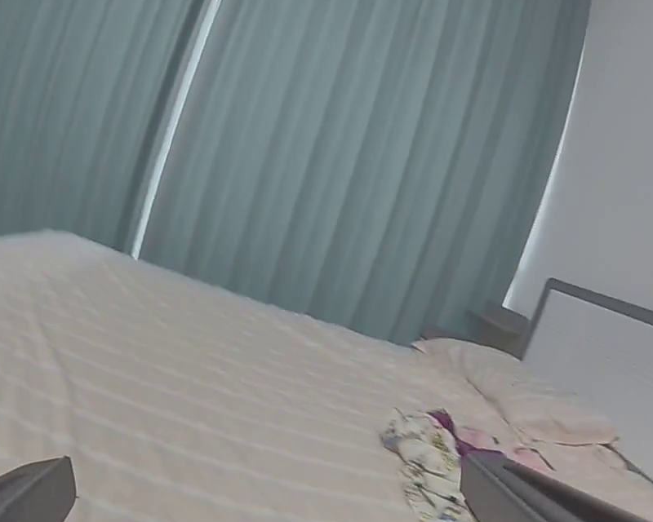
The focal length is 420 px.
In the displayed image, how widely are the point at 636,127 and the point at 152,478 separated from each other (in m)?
1.946

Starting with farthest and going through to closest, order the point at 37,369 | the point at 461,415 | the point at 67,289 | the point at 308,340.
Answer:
the point at 308,340
the point at 461,415
the point at 67,289
the point at 37,369

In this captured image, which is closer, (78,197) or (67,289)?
(67,289)

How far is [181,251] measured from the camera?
1.845 metres

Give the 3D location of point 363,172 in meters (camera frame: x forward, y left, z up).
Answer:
(1.889, -0.170, 0.396)

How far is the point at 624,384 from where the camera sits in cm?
118.3

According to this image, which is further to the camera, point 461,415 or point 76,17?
point 76,17

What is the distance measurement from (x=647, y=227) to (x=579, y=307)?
1.282 ft

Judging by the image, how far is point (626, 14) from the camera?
1609 millimetres

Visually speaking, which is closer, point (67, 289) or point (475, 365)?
point (67, 289)

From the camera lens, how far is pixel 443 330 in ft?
6.756

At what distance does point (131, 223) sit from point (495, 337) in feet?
5.730

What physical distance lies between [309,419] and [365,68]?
156.8 cm

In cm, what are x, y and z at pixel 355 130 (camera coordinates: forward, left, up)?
(185.7, -13.6, 58.0)

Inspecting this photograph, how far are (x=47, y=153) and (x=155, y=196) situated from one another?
0.584 metres

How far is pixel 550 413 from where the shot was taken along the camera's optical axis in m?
1.124

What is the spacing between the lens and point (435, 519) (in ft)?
1.946

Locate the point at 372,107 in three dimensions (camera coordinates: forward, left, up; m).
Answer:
(1.849, -0.217, 0.688)

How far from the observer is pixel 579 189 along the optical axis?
1.755 metres

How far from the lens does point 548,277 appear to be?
1795 mm

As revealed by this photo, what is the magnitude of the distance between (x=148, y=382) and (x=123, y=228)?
129.8 cm

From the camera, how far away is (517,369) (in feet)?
4.953

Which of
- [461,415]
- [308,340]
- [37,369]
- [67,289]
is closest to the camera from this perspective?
[37,369]
